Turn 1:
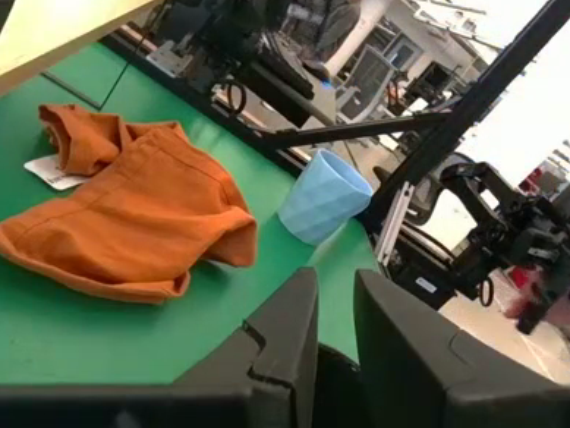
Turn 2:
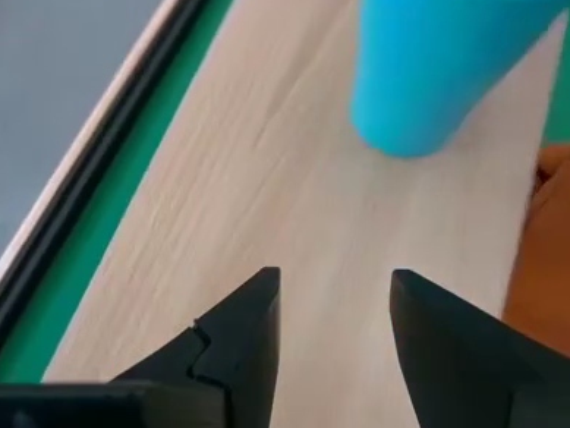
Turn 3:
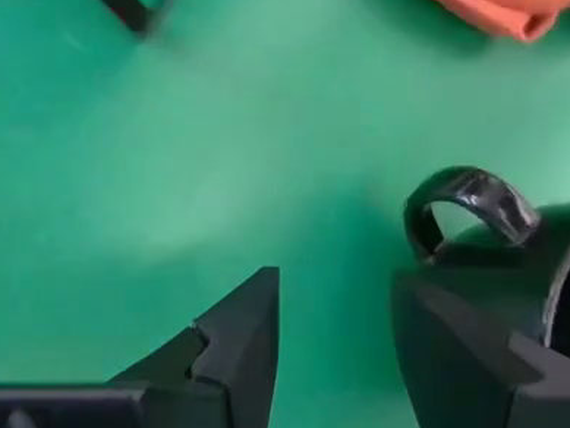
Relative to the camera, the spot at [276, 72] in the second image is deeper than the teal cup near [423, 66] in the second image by 9.6 centimeters.
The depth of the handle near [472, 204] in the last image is 16.9 centimeters.
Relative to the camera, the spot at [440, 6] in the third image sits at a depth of 25.4 centimeters.
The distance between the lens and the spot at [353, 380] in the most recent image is 22.4 centimeters.
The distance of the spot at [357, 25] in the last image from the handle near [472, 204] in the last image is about 11.1 centimeters.
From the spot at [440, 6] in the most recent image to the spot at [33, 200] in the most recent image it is 22.2 centimeters.
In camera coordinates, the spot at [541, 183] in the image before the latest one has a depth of 37.7 centimeters.
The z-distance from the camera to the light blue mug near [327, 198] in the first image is 57.0 centimeters.
